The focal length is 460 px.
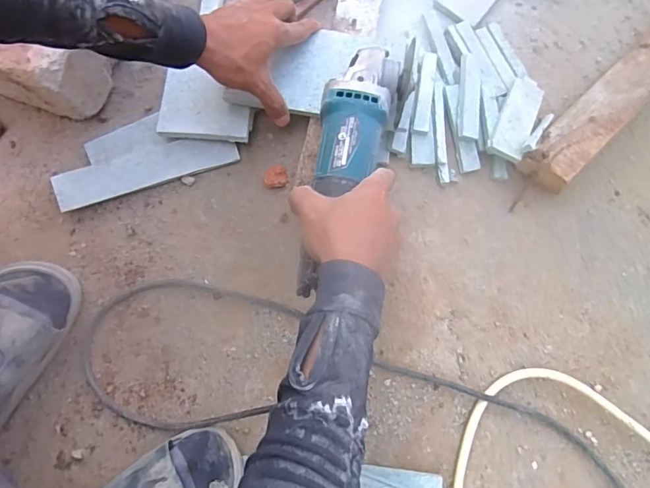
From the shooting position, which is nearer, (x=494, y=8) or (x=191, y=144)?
(x=191, y=144)

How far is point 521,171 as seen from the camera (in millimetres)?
528

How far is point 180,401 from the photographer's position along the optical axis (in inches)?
18.87

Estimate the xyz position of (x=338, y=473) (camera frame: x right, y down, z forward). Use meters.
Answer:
(0.008, 0.136, 0.273)

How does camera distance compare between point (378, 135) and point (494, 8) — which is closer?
point (378, 135)

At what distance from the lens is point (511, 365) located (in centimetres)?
48.6

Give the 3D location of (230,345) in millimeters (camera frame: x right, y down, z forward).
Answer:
(-100, 107, 490)

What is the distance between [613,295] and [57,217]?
62.5 centimetres

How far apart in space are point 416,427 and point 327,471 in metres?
0.230

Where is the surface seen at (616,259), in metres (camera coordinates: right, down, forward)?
(0.324, 0.017, 0.513)

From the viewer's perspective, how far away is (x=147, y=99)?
0.551 metres

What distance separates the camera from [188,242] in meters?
0.515

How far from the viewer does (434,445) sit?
47.0cm

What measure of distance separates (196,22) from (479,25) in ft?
1.183

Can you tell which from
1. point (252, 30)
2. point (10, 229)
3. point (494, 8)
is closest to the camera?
point (252, 30)

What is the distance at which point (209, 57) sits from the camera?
40.2 cm

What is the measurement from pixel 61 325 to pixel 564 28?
2.214 feet

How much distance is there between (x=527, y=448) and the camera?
0.471m

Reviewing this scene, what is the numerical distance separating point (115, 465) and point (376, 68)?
46.9 cm

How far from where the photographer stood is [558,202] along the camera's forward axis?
0.526 meters

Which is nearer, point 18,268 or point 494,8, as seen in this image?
point 18,268

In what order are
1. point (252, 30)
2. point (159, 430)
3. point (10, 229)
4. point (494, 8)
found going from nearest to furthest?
point (252, 30) < point (159, 430) < point (10, 229) < point (494, 8)

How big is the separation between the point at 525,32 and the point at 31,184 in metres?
0.622
